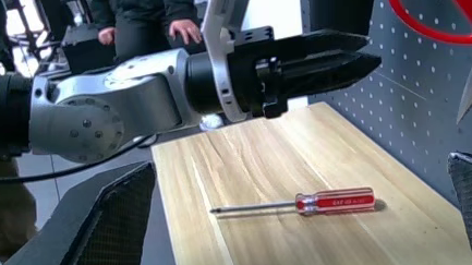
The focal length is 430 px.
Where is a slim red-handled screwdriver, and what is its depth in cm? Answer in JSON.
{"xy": [358, 200], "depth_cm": 46.5}
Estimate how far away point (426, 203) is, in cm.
46.8
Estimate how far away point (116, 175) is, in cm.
8.5
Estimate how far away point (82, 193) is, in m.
0.076
